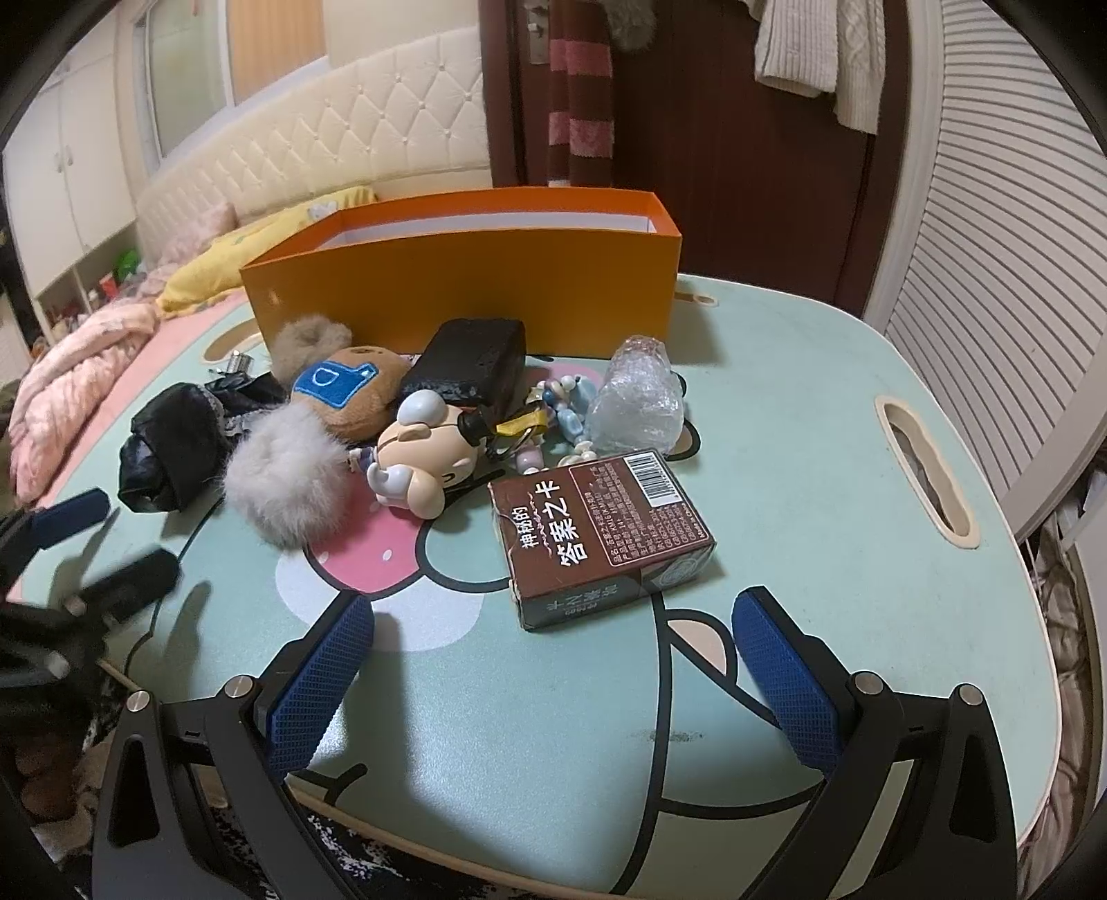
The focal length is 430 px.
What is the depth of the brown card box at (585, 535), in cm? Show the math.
Physical span ≈ 5.2 cm
Edges: (506, 558), (693, 505)
Span in pixels = √((693 − 506)² + (558 − 505)²) = 194 px
Depth = focal length × physical span / span in pixels = 430 × 5.2 / 194 = 11.5 cm
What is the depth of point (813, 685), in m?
0.063
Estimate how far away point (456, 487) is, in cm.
14.2
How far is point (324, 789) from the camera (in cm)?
7.3
